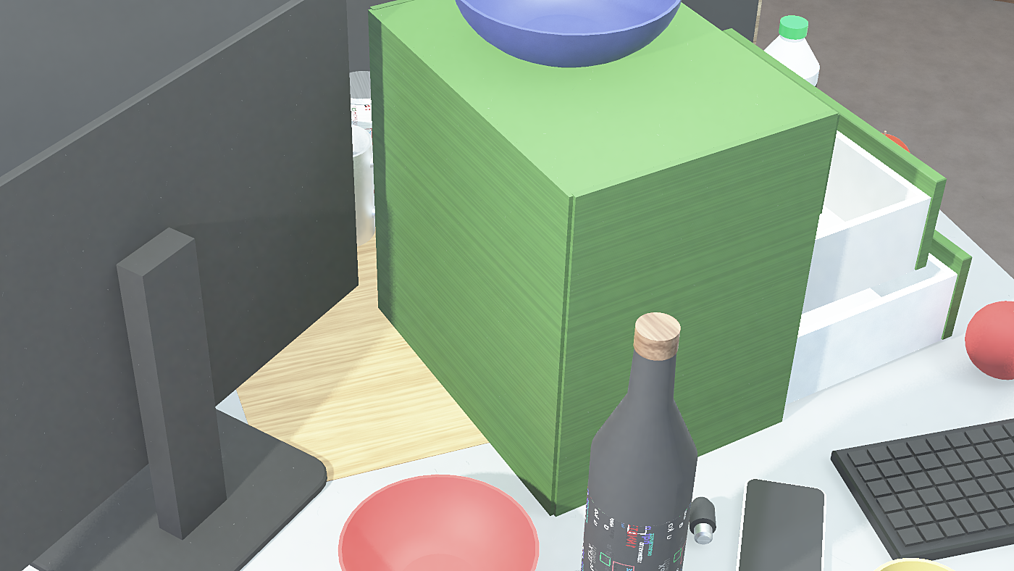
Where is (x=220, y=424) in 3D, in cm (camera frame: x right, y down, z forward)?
(-25.3, 12.3, 135.7)

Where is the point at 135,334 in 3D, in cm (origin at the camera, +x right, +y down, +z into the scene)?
(-27.3, 3.6, 112.7)

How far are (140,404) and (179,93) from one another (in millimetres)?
247

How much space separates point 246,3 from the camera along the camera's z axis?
170.0cm

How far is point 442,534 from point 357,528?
0.08 m

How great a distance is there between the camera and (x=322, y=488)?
4.289 ft

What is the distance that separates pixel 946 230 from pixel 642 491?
716 mm

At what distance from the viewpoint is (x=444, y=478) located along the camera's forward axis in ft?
4.13

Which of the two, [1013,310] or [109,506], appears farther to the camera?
[1013,310]

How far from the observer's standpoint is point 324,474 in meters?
1.31

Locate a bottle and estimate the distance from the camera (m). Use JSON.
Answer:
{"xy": [642, 465], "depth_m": 1.057}

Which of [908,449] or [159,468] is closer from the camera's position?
[159,468]

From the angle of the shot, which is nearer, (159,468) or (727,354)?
(159,468)

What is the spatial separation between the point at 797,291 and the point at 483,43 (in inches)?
13.21

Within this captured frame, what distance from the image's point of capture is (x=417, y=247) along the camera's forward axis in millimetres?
1372

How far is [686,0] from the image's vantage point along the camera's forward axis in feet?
6.31

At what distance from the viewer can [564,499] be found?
128.5cm

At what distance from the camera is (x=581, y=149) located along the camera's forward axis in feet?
3.75
